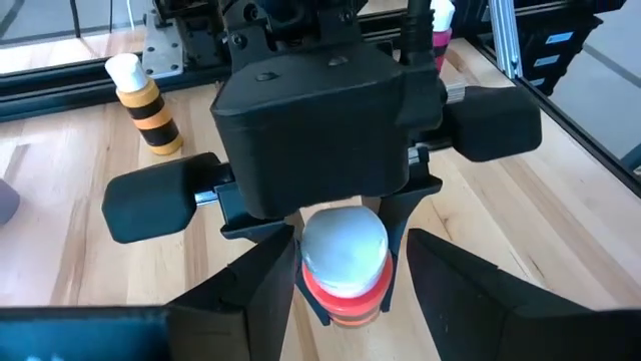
Q1. How wide should I open the fingers to get around the orange-banded bottle located at (136, 88)?
A1. My estimate is 32 mm.

Q2. Measure the orange-banded bottle located at (136, 88) for me, longest side.
A2. 102 mm or so.

Q3. Compute the depth of the orange-banded bottle located at (136, 88) in camera coordinates.
A3. It's about 281 mm away.

Q4. Give the depth of the pink bottle located at (442, 33) relative to the camera.
A4. 336 mm or so.

